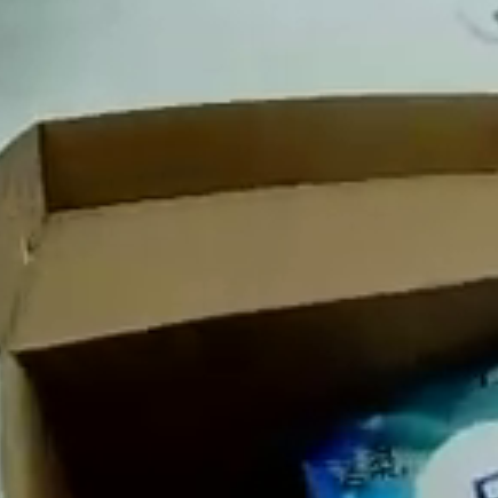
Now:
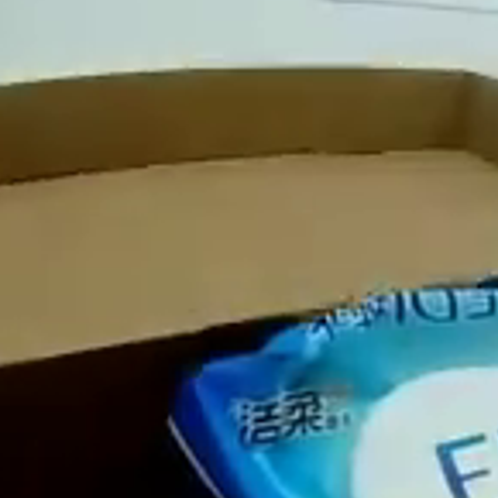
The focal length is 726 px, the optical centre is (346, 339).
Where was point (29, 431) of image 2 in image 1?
[297, 374]
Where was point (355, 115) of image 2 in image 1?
out of view
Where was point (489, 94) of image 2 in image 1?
out of view
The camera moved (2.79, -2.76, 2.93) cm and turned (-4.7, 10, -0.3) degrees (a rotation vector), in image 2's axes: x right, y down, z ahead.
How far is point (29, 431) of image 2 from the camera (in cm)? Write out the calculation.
Match in image 1: (297, 374)
Lens distortion: too large to triangulate
Depth by eye ≈ 15.7 cm
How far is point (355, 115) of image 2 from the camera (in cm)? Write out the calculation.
Match in image 1: out of view, so can't triangulate
Depth by eye ≈ 31.5 cm
